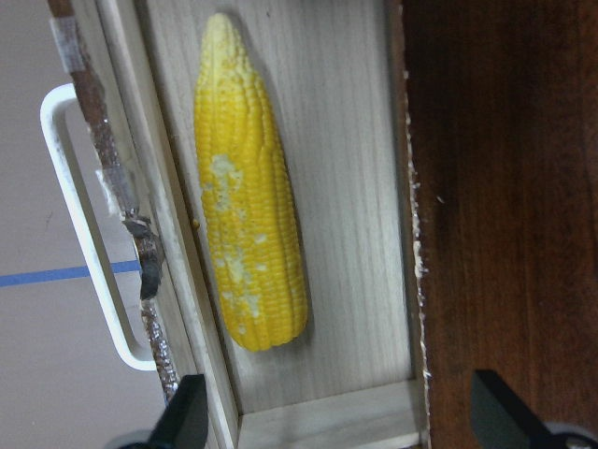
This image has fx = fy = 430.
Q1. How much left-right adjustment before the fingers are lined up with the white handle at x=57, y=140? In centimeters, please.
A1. left 14.1 cm

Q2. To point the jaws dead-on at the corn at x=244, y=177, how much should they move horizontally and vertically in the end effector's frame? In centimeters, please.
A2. left 4.2 cm, up 7.5 cm

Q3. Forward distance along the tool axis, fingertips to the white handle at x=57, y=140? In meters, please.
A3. 0.076 m

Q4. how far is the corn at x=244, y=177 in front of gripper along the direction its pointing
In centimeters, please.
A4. 6.7 cm

